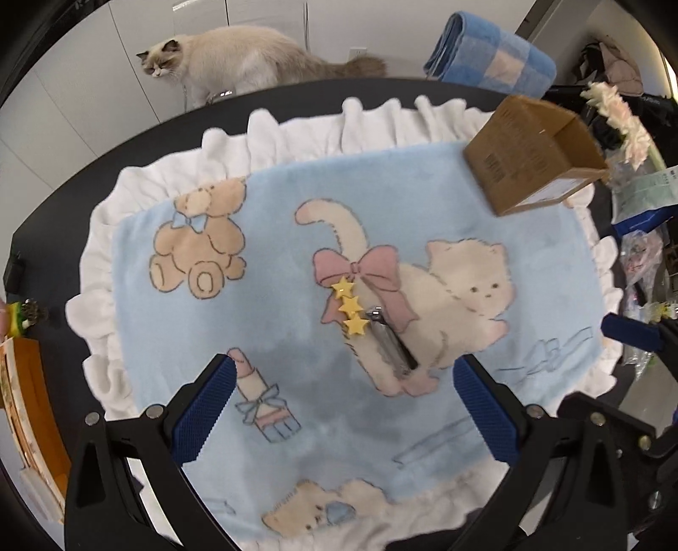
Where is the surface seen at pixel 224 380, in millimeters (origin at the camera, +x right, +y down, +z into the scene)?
(-53, 44, 99)

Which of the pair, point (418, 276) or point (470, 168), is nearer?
point (418, 276)

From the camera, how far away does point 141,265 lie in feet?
0.65

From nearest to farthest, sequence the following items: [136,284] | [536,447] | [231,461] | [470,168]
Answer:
1. [536,447]
2. [231,461]
3. [136,284]
4. [470,168]

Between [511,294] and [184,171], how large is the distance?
1.268 feet

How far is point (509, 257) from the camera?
0.848ft

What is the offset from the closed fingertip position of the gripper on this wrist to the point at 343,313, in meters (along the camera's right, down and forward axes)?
(-0.001, -0.007, 0.090)

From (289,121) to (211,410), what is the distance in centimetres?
30.7

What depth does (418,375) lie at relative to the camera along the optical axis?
0.713 feet

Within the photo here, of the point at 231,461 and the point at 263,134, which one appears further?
the point at 263,134

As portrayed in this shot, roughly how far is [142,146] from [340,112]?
0.907 ft

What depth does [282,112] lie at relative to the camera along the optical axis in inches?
10.65

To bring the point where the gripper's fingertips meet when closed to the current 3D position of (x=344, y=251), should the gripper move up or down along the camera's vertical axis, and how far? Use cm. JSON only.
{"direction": "up", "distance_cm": 6.1}

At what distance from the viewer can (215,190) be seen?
0.727ft

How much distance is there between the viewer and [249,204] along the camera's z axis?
22.7cm

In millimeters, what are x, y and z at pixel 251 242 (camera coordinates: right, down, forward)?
(-83, -34, 221)

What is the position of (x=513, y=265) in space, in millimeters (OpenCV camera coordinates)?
(196, -17, 257)

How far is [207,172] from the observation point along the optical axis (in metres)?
0.23

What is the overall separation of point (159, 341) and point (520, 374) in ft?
1.22

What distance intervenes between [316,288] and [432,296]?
0.11 metres

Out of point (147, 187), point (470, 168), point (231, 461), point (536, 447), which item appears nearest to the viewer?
point (536, 447)

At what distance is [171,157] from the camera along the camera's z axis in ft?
0.76

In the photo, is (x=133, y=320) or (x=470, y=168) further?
(x=470, y=168)

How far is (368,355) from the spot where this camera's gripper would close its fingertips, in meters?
0.09

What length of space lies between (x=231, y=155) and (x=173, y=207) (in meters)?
0.08

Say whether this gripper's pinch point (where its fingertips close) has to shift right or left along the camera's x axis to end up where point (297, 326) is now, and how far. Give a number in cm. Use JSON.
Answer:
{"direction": "left", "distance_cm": 3.9}

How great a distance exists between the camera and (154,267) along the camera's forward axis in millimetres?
199
